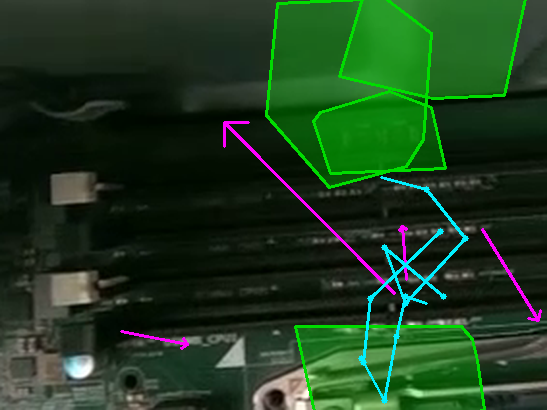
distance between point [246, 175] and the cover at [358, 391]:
5 cm
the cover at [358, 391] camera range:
17 cm
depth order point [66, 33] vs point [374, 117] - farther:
point [374, 117]
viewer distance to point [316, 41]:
11 cm
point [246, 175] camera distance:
18 cm
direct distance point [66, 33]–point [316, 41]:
3 cm
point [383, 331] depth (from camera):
17 cm
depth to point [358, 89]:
16 cm
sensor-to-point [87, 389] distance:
18 cm
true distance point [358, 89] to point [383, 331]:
5 cm
